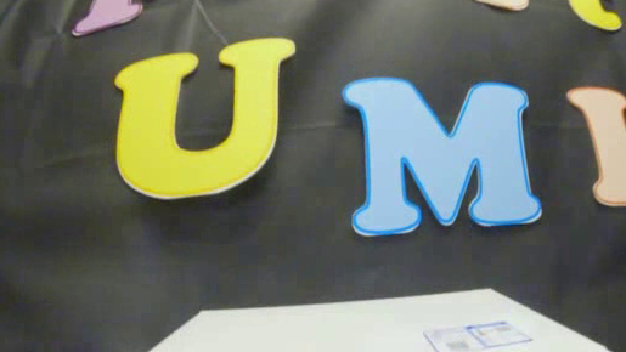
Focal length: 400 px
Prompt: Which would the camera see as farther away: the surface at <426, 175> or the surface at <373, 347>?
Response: The surface at <426, 175> is the more distant one.

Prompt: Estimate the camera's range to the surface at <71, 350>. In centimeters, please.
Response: Depth: 59.0 cm.

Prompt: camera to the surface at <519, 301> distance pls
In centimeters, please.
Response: Roughly 59.2 cm.

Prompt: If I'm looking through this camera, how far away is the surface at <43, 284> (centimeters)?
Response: Estimated at 60.7 cm.

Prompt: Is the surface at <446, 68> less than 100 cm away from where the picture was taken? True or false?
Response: True.

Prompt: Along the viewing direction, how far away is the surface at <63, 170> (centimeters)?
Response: Estimated at 65.8 cm.

